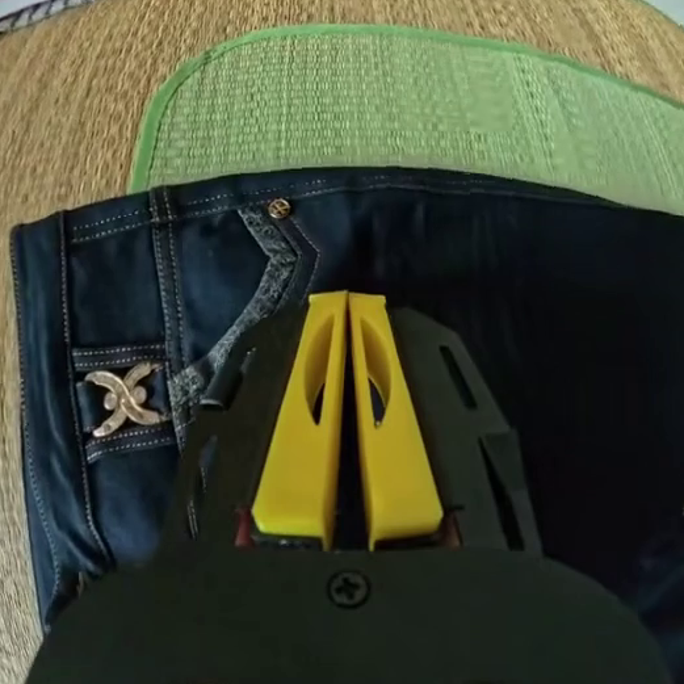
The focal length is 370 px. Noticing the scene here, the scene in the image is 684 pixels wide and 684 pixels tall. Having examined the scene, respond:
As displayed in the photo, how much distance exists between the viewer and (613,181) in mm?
268

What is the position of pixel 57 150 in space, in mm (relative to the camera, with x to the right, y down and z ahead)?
(-235, -150, 223)

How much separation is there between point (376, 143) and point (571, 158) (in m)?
0.182

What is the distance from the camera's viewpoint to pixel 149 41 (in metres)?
0.242

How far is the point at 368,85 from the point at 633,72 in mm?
384

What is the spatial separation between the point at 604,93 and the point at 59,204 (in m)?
0.536

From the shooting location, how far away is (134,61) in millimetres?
239

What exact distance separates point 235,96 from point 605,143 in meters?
0.347

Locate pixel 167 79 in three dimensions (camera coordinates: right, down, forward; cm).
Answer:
(-14.7, -21.3, 23.8)

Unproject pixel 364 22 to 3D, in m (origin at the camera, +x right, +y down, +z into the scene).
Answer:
(0.019, -0.294, 0.263)

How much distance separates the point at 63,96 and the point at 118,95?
6.5 cm

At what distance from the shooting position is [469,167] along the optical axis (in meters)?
0.253

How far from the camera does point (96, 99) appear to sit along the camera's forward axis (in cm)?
23.2

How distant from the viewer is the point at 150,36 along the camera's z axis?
0.243m

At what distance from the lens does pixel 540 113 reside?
10.56 inches

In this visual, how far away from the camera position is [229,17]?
9.99 inches

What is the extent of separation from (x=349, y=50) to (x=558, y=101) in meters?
0.206

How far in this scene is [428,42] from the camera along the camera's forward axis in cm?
26.5
